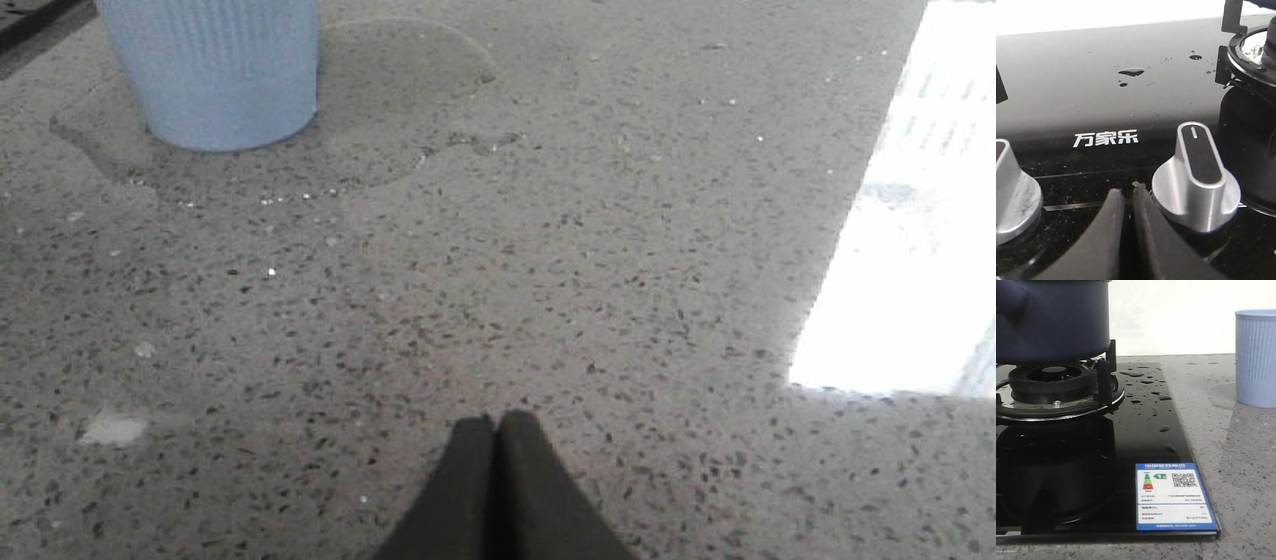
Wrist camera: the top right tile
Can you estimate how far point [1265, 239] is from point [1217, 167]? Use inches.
Around 1.8 inches, point to point.
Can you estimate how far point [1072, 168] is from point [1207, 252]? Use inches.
Around 3.8 inches, point to point.
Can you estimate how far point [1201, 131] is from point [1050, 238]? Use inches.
Around 3.8 inches, point to point.
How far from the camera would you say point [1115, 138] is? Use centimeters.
Looks like 21.4 centimeters.
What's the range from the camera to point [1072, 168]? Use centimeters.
Maybe 19.0 centimeters.
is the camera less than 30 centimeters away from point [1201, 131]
Yes.
